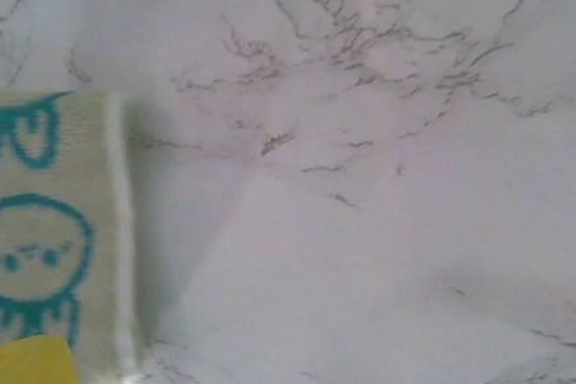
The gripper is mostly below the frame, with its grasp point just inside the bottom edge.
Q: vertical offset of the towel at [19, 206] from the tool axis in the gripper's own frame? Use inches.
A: 1.3 down
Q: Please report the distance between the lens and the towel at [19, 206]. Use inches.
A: 8.3
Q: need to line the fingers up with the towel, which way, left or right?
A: left
